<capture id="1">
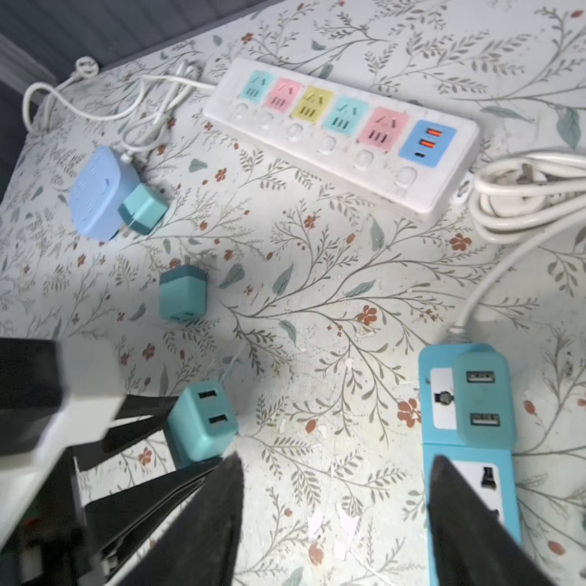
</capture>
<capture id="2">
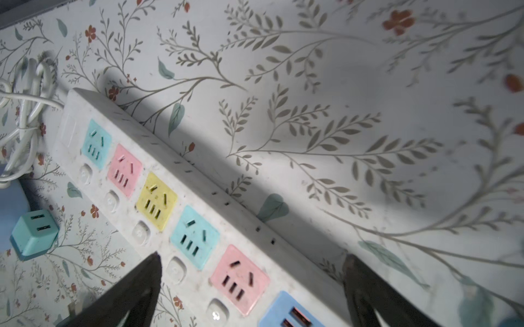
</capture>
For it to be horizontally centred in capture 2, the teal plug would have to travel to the right.
